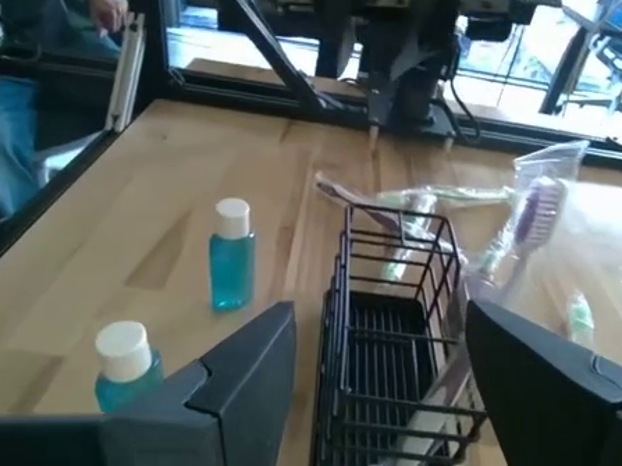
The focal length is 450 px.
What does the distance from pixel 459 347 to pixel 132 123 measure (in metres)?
0.500

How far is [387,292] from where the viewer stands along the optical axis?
0.383 m

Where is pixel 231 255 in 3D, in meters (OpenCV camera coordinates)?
(-0.055, 0.016, 0.322)

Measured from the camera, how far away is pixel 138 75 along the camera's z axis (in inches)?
22.86

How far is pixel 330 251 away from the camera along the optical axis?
423 mm

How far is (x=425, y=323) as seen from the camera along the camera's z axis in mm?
350

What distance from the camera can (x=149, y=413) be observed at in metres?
0.058

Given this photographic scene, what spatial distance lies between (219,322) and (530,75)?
10.674ft

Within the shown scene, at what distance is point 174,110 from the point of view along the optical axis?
61.5 cm

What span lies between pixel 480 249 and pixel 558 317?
0.098 meters

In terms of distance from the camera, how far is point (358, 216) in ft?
1.537

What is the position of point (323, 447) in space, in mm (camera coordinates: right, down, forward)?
(7, 119, 249)

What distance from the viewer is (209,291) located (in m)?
0.368

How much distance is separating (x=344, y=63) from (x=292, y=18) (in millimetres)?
85

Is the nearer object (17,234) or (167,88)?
(17,234)

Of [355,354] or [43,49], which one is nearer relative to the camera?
[355,354]

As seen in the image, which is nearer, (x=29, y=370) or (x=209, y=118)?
(x=29, y=370)

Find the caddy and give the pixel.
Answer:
[395, 335]
